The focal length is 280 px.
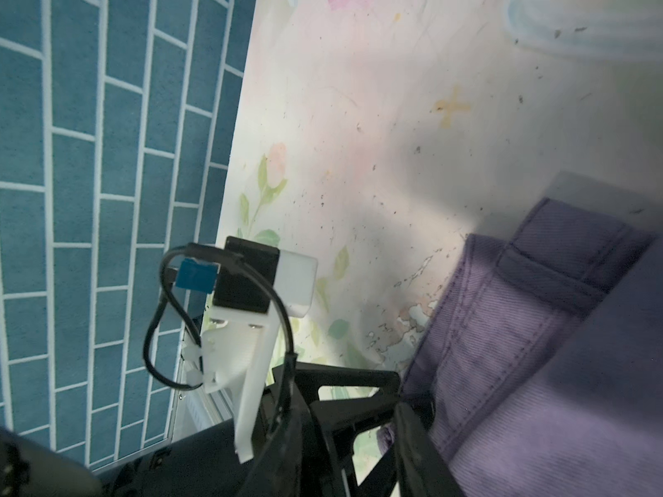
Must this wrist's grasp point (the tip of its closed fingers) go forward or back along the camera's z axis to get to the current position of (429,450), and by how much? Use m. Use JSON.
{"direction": "back", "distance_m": 0.024}

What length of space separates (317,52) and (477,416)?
0.966 feet

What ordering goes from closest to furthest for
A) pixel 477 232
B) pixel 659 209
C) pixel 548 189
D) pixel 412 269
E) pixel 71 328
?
pixel 659 209 → pixel 548 189 → pixel 477 232 → pixel 412 269 → pixel 71 328

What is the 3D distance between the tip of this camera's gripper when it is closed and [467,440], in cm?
10.5

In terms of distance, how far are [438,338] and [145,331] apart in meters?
0.483

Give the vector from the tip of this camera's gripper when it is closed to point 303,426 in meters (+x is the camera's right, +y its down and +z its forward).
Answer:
(-0.015, 0.017, 0.022)

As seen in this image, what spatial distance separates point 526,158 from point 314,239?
0.566 feet

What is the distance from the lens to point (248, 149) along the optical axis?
0.350 metres

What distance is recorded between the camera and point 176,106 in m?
0.366

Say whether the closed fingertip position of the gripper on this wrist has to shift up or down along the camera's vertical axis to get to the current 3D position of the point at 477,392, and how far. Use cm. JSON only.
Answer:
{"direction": "down", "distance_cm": 2.5}

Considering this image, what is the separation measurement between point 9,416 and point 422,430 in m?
0.610

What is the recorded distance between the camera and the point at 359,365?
226mm

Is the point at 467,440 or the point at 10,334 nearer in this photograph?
the point at 467,440

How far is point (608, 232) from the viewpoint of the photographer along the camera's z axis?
120 mm

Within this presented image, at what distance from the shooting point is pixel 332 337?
249mm

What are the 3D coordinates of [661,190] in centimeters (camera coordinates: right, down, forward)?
(13.7, -2.2, 11.2)

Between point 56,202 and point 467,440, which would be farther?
point 56,202

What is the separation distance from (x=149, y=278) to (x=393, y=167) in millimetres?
412

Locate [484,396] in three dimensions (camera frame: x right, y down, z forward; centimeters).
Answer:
(8.7, 7.8, 15.4)

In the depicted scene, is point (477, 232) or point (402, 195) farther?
point (402, 195)

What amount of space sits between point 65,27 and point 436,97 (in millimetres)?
367

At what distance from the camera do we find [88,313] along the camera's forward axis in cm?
41.0

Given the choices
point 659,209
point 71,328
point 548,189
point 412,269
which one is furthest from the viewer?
point 71,328

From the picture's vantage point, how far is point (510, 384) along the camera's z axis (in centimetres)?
14.5

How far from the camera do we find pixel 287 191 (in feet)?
0.962

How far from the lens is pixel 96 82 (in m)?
0.319

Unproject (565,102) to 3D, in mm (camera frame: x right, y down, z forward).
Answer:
(114, -67, 134)
